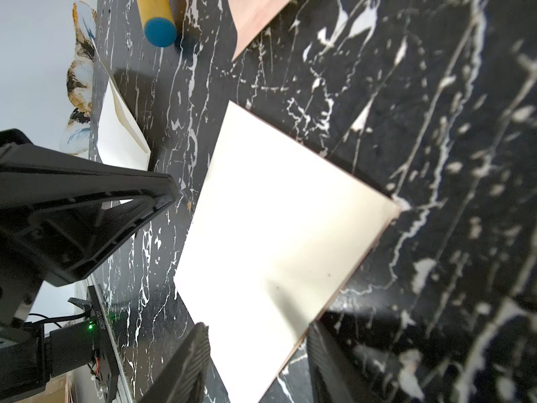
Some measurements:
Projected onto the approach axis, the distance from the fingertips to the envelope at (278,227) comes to 3.2 cm.
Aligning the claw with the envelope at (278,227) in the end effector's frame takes 0.8 cm to the right and 2.8 cm up.
